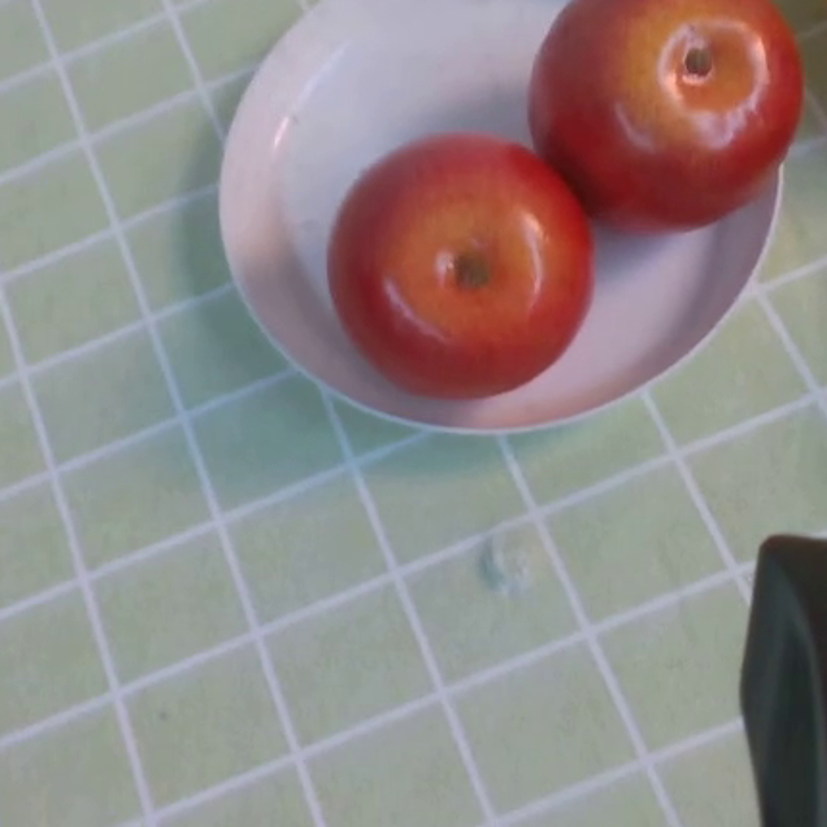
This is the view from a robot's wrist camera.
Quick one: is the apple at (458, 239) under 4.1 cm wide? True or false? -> false
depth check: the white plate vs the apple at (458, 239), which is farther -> the white plate
